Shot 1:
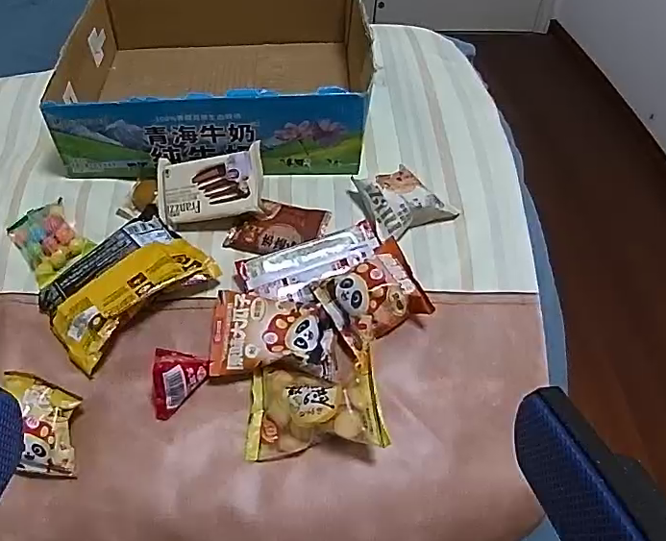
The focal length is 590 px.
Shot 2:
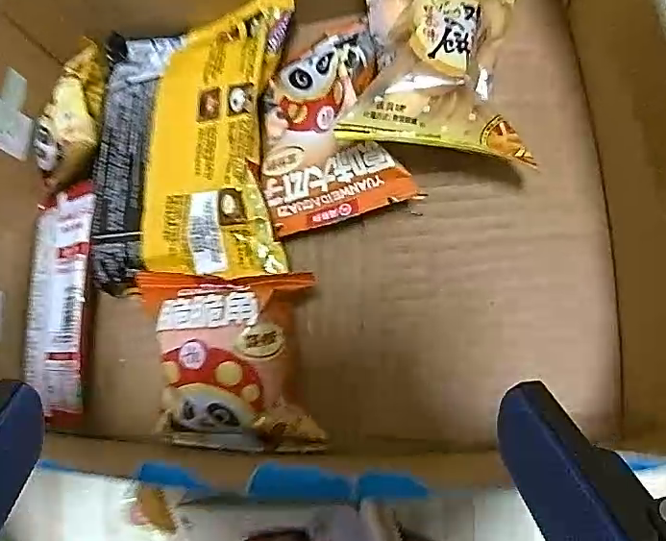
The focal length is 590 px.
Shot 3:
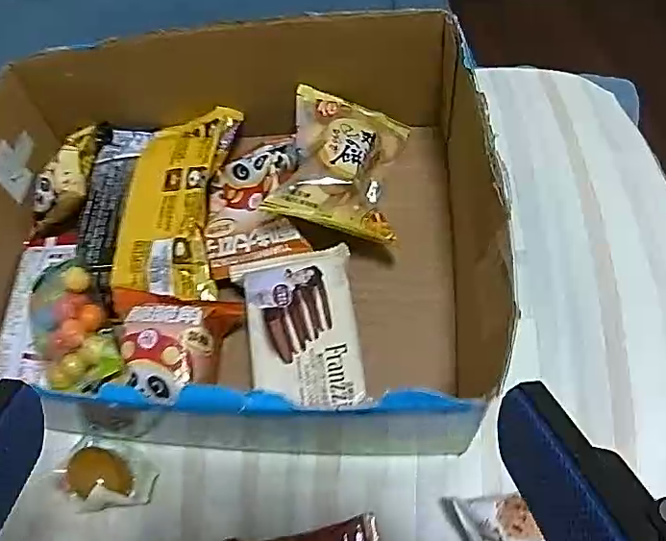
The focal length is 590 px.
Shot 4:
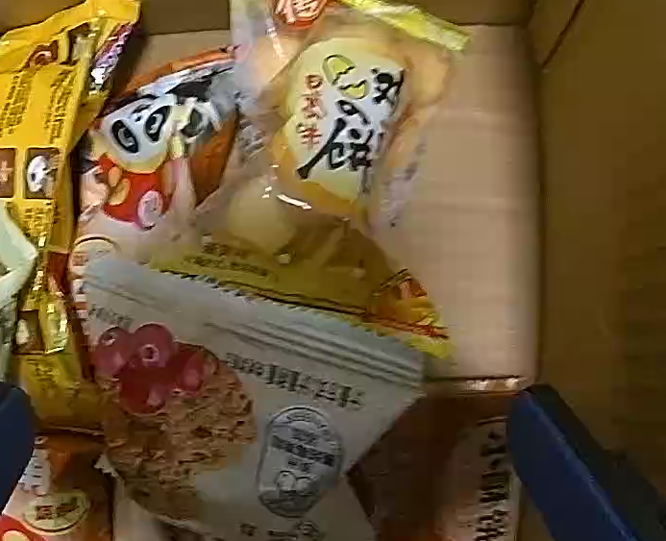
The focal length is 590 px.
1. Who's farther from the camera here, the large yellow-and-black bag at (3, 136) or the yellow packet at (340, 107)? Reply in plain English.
The large yellow-and-black bag, by depth.
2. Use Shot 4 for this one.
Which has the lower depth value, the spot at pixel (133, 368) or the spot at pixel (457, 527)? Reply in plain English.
The spot at pixel (133, 368), it seems.
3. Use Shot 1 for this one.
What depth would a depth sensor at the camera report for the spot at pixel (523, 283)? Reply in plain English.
It's roughly 556 millimetres from the lens.
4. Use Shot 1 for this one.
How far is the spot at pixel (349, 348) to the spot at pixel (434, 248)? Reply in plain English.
That's roughly 133 millimetres.
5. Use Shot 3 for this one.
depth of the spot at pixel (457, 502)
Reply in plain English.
Close to 304 millimetres.
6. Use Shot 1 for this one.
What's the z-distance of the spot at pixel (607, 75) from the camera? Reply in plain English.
The depth is 2139 millimetres.
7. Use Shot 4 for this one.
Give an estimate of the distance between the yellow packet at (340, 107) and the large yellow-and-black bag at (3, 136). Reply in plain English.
That's roughly 121 millimetres.
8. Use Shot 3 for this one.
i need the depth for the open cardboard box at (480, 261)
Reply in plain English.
Looks like 321 millimetres.
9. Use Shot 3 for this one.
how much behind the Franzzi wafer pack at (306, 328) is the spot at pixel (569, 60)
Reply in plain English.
1258 millimetres, approximately.
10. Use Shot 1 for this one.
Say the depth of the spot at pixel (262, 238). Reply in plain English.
Roughly 563 millimetres.
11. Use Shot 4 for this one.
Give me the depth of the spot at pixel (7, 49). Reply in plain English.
Close to 204 millimetres.
